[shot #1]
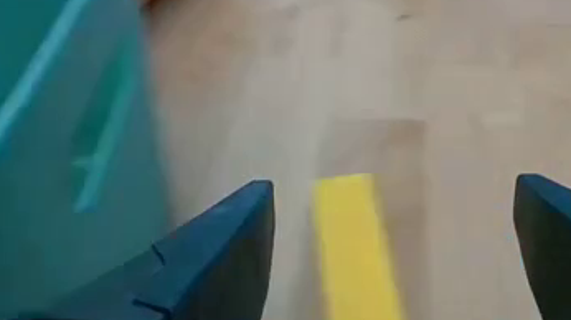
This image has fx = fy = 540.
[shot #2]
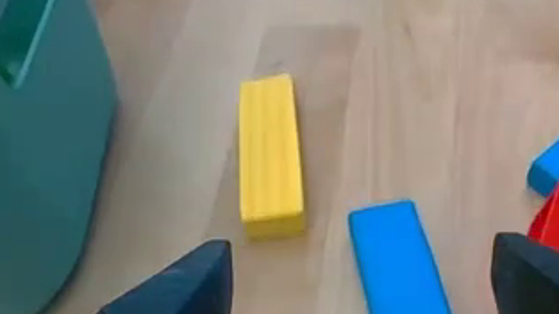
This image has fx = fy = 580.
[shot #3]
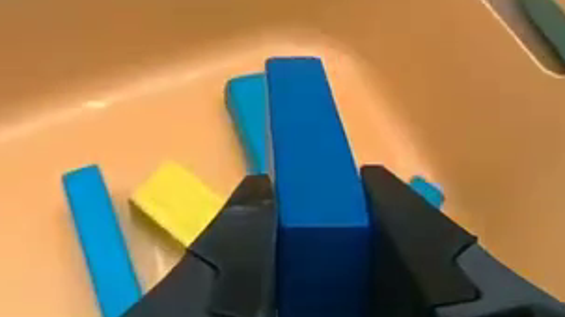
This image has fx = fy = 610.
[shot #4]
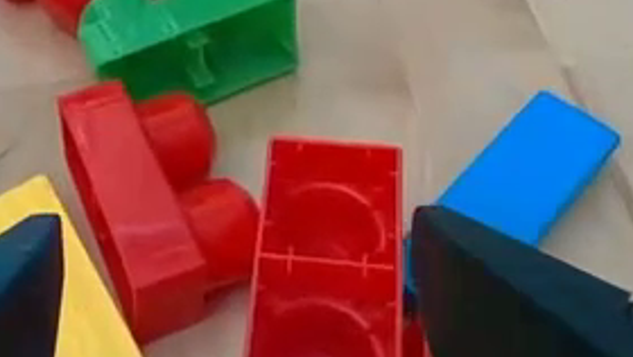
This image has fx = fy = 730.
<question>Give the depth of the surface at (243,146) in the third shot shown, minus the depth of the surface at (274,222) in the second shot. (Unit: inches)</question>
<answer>1.7 inches</answer>
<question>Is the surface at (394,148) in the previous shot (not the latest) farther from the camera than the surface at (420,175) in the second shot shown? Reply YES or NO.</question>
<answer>YES</answer>
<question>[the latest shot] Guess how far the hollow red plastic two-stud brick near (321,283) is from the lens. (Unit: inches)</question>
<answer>approximately 6.5 inches</answer>
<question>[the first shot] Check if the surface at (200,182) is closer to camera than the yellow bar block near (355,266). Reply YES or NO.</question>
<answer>NO</answer>
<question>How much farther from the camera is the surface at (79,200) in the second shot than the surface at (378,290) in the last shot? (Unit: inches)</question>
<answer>2.4 inches</answer>
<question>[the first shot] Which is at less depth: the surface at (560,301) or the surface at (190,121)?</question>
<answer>the surface at (560,301)</answer>
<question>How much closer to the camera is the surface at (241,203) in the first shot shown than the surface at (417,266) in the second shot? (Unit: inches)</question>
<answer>3.7 inches</answer>
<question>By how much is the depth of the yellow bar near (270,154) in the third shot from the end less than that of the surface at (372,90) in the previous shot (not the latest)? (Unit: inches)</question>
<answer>2.0 inches</answer>
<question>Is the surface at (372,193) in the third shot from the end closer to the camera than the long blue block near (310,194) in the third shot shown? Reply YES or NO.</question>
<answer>NO</answer>
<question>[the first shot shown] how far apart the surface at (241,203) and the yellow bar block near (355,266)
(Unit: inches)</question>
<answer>approximately 3.9 inches</answer>
